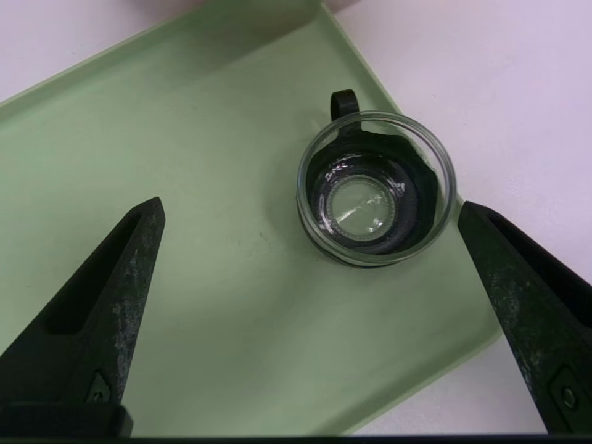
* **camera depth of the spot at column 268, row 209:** 24.1 cm
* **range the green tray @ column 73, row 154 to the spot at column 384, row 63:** 21.1 cm
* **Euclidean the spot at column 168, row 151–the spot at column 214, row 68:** 6.4 cm
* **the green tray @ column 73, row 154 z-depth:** 24.7 cm
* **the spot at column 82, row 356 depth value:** 6.8 cm
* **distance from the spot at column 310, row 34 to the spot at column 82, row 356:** 25.5 cm
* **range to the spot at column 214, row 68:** 26.1 cm
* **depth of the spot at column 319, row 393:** 21.8 cm
